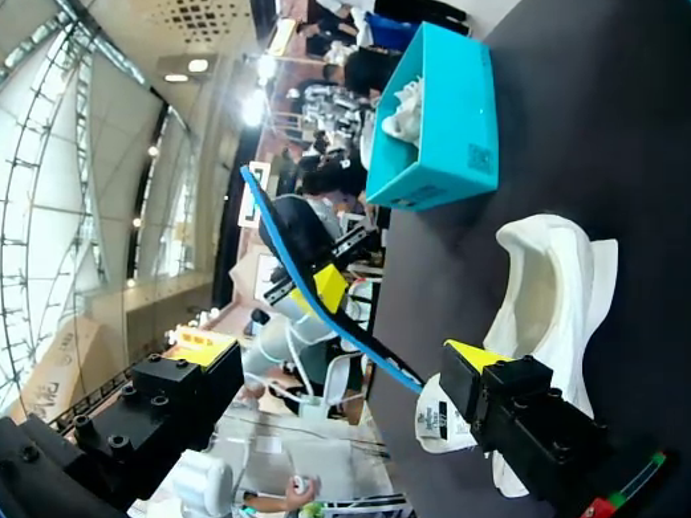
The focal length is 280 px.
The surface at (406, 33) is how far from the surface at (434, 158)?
9.4ft
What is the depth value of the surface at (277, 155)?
20.1ft
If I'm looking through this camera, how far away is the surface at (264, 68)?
16.2ft
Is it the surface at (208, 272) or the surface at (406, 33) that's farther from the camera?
the surface at (208, 272)
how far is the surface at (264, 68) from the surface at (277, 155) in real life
7.0ft
